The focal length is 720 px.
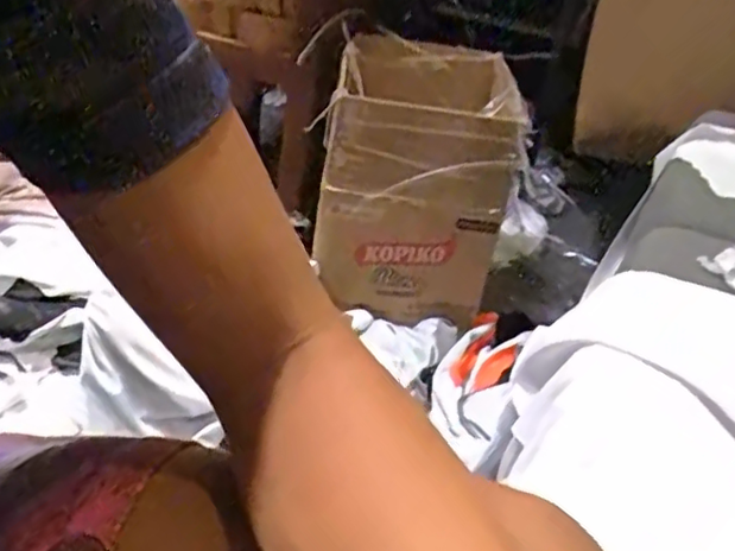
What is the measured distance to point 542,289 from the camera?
1.447 metres

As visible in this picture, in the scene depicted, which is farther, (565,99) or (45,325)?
(565,99)

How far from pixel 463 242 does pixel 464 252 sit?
1.6cm

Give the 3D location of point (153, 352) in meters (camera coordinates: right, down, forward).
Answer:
(-0.241, 0.086, 0.810)

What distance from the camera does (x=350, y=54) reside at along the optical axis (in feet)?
3.480

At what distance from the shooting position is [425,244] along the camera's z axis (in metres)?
1.026

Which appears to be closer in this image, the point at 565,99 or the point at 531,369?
the point at 531,369

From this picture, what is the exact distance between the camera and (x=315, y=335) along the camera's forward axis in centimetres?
25.0

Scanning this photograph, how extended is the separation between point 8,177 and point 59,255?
129mm

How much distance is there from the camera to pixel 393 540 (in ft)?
0.687

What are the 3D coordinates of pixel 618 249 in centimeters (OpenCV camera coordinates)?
(31.3, -3.2, 89.9)

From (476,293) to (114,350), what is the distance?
500 millimetres

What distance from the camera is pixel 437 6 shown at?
3.867ft

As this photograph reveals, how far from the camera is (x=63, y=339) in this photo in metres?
0.833

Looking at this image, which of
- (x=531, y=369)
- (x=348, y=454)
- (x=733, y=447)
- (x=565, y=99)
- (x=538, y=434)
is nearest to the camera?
(x=348, y=454)

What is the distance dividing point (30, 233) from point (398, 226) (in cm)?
48.2

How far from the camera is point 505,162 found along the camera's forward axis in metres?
0.917

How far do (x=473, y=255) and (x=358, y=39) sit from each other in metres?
0.382

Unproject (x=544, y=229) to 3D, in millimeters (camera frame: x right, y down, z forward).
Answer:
(360, -93, 1463)

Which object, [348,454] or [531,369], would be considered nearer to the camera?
[348,454]

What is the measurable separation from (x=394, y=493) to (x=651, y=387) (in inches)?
12.59

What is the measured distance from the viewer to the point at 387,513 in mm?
213

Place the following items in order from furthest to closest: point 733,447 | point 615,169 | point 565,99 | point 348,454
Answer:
1. point 565,99
2. point 615,169
3. point 733,447
4. point 348,454
